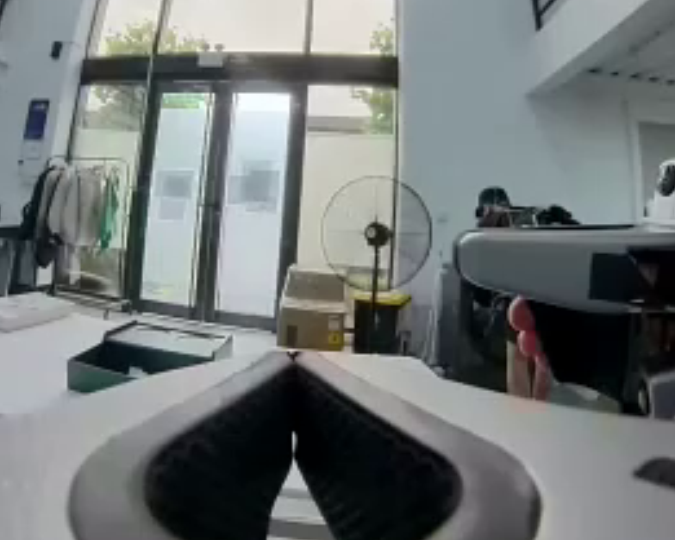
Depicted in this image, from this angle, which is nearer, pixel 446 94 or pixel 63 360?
pixel 63 360

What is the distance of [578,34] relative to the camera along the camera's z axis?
2372 millimetres

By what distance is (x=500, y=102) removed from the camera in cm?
334.1

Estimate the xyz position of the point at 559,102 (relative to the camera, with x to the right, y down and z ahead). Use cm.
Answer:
(219.8, -149.1, 332.0)

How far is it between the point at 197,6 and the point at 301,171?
2.289 m

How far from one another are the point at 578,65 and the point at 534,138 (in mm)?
826

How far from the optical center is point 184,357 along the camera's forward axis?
747 millimetres

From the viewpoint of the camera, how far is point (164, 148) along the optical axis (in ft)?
12.065

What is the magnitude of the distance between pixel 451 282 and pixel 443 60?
2.085m

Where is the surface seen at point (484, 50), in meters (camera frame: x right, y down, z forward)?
(1.490, -2.027, 3.283)

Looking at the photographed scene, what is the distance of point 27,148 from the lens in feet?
10.935

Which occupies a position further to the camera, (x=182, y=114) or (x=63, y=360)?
(x=182, y=114)

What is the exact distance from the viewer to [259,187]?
3.722 meters

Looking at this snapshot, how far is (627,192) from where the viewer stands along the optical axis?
11.215ft

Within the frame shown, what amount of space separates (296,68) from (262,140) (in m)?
0.822

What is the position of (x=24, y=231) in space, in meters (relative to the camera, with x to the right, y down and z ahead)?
(-3.105, -0.219, 3.219)

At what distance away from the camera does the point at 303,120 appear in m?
3.634

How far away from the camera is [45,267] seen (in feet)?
11.273

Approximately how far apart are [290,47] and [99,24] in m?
2.454

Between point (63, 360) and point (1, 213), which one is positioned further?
point (1, 213)

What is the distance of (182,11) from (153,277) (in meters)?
3.008
